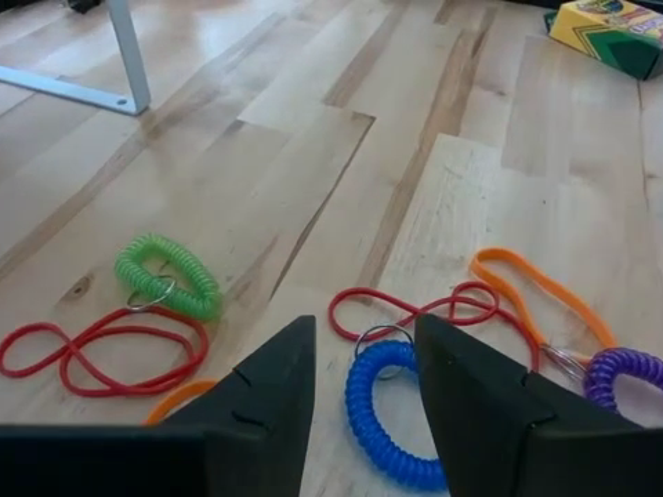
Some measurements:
[request] how far sideways is the green coil located at (196, 303) from the tool tip
[1] right by 6.9 cm
[2] left by 6.9 cm
[reply] [2] left by 6.9 cm
[request] If I wanted my jaws lined up with the blue coil located at (417, 471), how far would I slide sideways?
[1] left by 2.1 cm
[2] right by 2.1 cm
[reply] [2] right by 2.1 cm
[request] From the fingertips, how would one move along the gripper's axes to arrive at the purple coil located at (615, 361)?
[1] right by 10.6 cm / down by 4.7 cm / forward by 5.8 cm
[2] left by 10.6 cm / down by 4.7 cm / forward by 5.8 cm
[3] right by 10.6 cm / up by 4.7 cm / forward by 5.8 cm
[4] left by 10.6 cm / up by 4.7 cm / forward by 5.8 cm
[reply] [1] right by 10.6 cm / down by 4.7 cm / forward by 5.8 cm
[request] What is the remaining forward travel for the fingers to reach the blue coil located at (417, 471)?
[1] 4.3 cm
[2] 2.3 cm
[reply] [2] 2.3 cm
[request] How far is the green coil located at (196, 303) beyond where the jaws currently end, along the gripper axis?
[1] 4.7 cm
[2] 8.2 cm
[reply] [2] 8.2 cm
